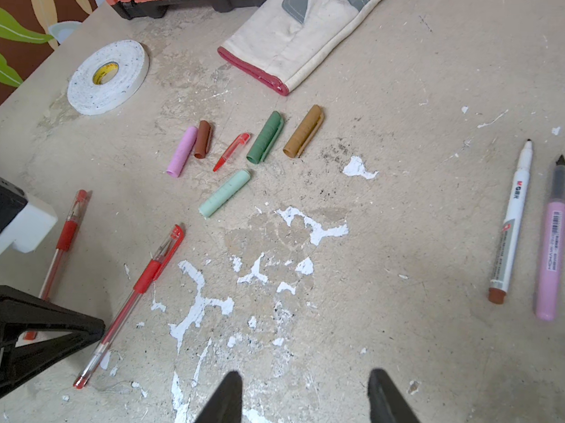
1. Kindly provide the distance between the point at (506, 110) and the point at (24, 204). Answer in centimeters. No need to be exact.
37 cm
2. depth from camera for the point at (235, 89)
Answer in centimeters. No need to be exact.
37 cm
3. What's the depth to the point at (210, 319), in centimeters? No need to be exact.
26 cm
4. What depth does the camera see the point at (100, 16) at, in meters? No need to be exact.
0.53 m
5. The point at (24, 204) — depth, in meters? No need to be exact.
0.21 m
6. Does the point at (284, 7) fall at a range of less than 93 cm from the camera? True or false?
True
